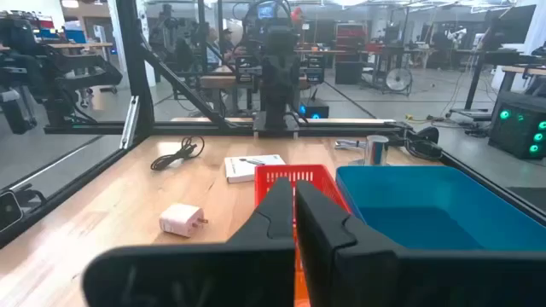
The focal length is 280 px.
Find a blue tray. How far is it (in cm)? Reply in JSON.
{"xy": [423, 204], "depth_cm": 43.7}
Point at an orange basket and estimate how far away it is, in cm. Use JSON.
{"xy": [313, 174], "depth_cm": 45.2}
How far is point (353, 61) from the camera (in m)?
4.398
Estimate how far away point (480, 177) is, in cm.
50.1
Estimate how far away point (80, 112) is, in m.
0.792
